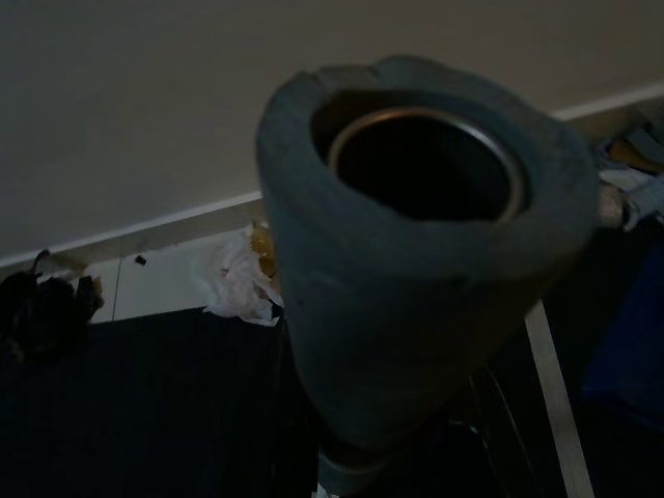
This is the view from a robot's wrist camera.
Operator: Would you say the grey tube at (415, 280) sits under 2.3 cm away from the camera?
A: No
B: Yes
Robot: A
Operator: Estimate the distance from the camera to the point at (352, 22).
A: 9 cm
B: 41 cm
C: 19 cm
D: 87 cm
Robot: B
Operator: Hey, which is nearer the camera, the point at (132, 271) or the point at (474, 86)?
A: the point at (132, 271)
B: the point at (474, 86)
Robot: B
Operator: What's the camera's distance to the point at (546, 46)?
A: 87 cm
B: 45 cm
Robot: B
Operator: How far does the point at (474, 86) sit from the grey tube at (415, 280)? Round it.
Robot: 3 cm
Operator: What depth would a depth sensor at the camera report for the point at (475, 331)?
A: 4 cm
B: 2 cm
C: 5 cm
D: 3 cm
Robot: C
